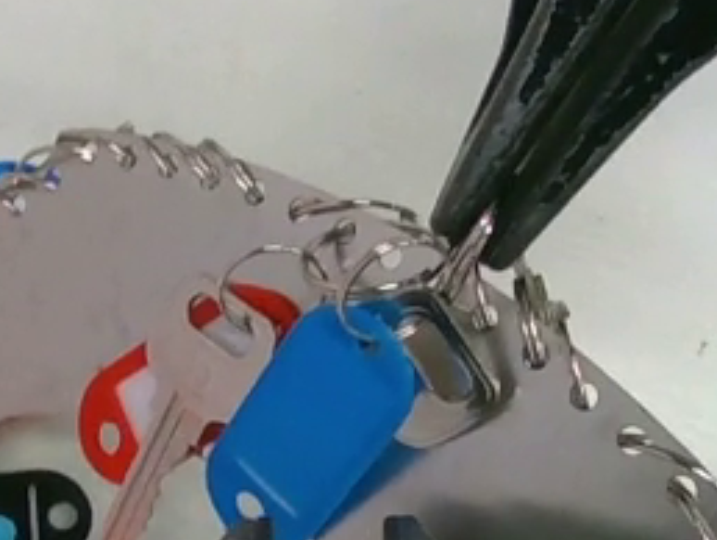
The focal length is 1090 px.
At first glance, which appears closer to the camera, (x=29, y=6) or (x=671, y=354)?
(x=671, y=354)

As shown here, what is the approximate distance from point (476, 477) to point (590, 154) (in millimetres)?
51

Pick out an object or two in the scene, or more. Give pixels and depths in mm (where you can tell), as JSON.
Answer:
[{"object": "small ring", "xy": [457, 265]}, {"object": "blue-tagged key", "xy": [320, 424], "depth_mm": 159}]

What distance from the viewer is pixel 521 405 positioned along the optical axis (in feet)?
0.515

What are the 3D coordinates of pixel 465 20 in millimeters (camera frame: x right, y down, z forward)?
(31, -71, 325)

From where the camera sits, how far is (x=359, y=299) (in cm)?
16.1

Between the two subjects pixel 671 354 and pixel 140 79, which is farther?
pixel 140 79

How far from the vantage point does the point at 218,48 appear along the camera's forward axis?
305mm

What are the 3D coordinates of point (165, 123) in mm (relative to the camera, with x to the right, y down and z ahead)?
(-50, -37, 288)

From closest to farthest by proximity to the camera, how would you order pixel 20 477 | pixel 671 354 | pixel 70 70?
pixel 20 477
pixel 671 354
pixel 70 70

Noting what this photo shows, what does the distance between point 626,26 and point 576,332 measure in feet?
0.493

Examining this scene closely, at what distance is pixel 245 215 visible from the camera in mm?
184

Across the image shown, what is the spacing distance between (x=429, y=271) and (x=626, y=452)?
0.127 ft

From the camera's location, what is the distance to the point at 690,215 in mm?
296

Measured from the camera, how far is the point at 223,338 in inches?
7.20

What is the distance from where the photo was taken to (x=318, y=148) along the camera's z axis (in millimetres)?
291

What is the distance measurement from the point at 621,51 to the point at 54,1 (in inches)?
8.49

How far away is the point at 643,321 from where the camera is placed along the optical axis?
0.902ft
